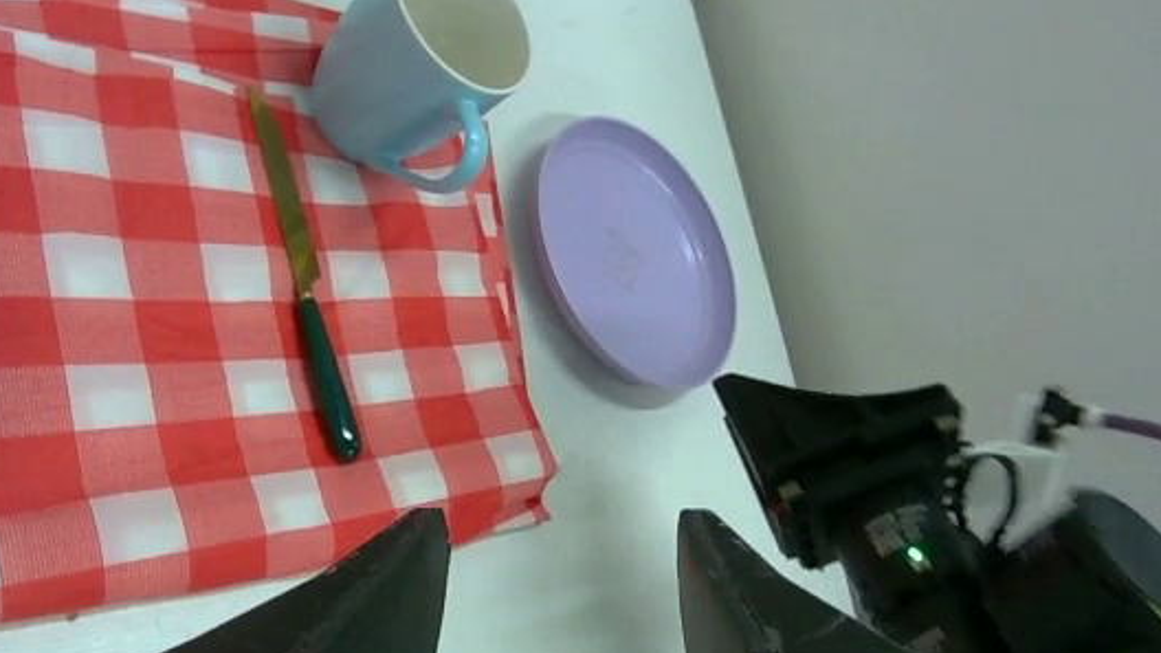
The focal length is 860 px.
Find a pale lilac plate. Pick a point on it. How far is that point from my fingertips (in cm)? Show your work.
Where the fingertips would meet: at (574, 526), depth ~ 14.9 cm
Pale lilac plate: at (638, 275), depth ~ 62.0 cm
Forward = object depth - fingertip depth = 62.0 - 14.9 = 47.1 cm
Right of the fingertips ~ 2.8 cm
Down from the fingertips ~ -12.9 cm
Straight-line distance = sqrt(forward**2 + right**2 + down**2) = sqrt(47.1**2 + 2.8**2 + (-12.9)**2) = 48.9 cm
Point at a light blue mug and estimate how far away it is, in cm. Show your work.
Location: (423, 56)
Edge pixels: (338, 21), (505, 95)
Size in pixels = sqrt((505 - 338)**2 + (95 - 21)**2) = 183 px
True size ~ 9.0 cm
Distance = focal length * true size / size in pixels = 860 * 9.0 / 183 = 42.3 cm
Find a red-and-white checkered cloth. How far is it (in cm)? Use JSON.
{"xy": [111, 443], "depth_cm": 34.1}
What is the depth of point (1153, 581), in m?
0.316
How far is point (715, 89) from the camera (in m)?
0.828
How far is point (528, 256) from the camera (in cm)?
55.0
